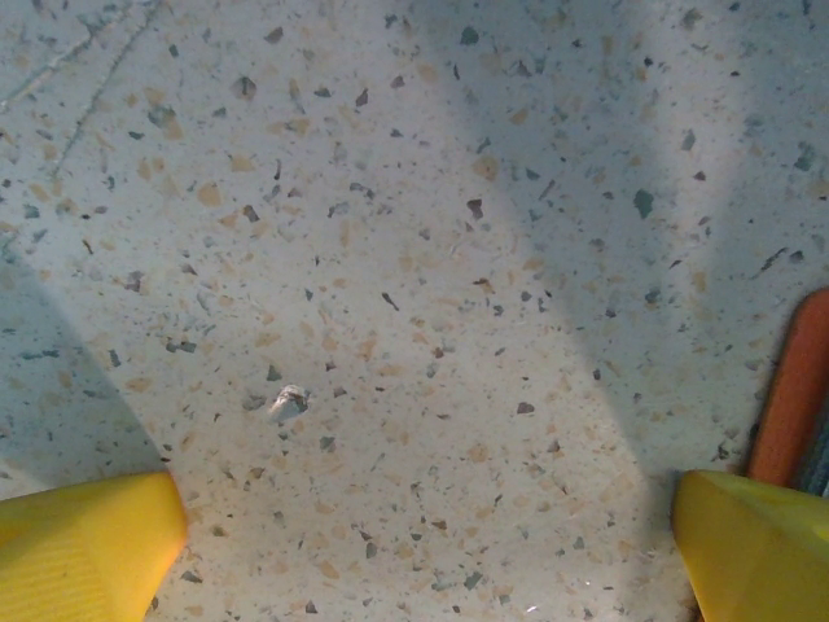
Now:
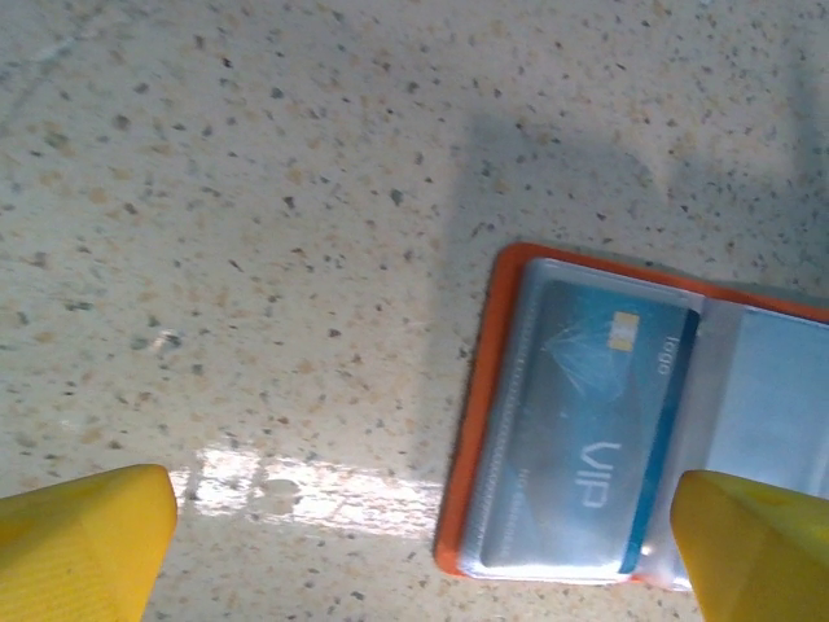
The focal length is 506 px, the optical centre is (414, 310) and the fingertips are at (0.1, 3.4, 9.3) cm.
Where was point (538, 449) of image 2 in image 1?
out of view
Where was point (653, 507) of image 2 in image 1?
out of view
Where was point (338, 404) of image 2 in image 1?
[521, 510]
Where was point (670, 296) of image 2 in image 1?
out of view
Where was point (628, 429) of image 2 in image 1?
out of view
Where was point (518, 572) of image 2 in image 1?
out of view
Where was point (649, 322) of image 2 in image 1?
out of view
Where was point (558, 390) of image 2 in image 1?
out of view
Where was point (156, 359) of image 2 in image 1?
[274, 425]
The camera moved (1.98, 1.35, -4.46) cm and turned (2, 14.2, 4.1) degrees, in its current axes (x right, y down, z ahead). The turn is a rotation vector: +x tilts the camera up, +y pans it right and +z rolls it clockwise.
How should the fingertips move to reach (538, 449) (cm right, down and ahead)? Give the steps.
Match in image 1: out of view, so can't triangulate
Estimated depth ~ 14.4 cm
Right of the camera = (x - centre x) * depth / focal length = (538 - 414) * 14.4 / 506 = 3.5 cm
Down from the camera = (y - centre y) * depth / focal length = (449 - 310) * 14.4 / 506 = 4.0 cm
From the fingertips = (right, down, depth) - fingertips = (3.5, 4.0, 14.4) - (0.1, 3.4, 9.3) = (3.4, 0.6, 5.1) cm
Between the fingers? no
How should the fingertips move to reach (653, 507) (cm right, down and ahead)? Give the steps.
Match in image 1: out of view, so can't triangulate
Estimated depth ~ 15.7 cm
Right of the camera = (x - centre x) * depth / focal length = (653 - 414) * 15.7 / 506 = 7.4 cm
Down from the camera = (y - centre y) * depth / focal length = (507 - 310) * 15.7 / 506 = 6.1 cm
From the fingertips = (right, down, depth) - fingertips = (7.4, 6.1, 15.7) - (0.1, 3.4, 9.3) = (7.3, 2.7, 6.4) cm
Between the fingers? no
